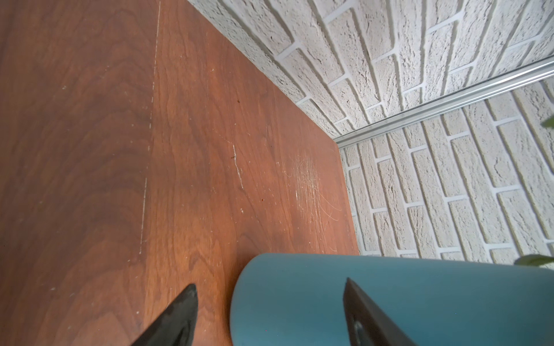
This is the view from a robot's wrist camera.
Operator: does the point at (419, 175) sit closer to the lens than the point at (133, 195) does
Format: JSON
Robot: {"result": false}
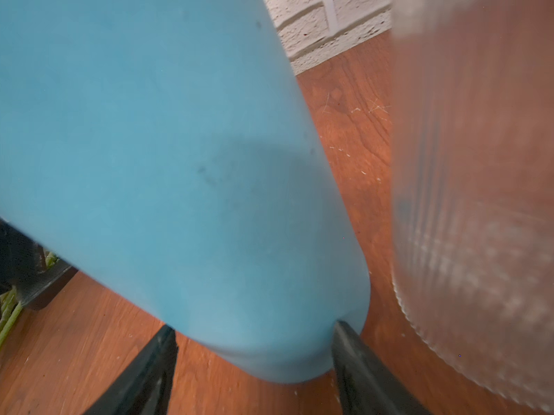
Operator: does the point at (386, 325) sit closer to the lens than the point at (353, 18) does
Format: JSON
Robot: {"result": true}
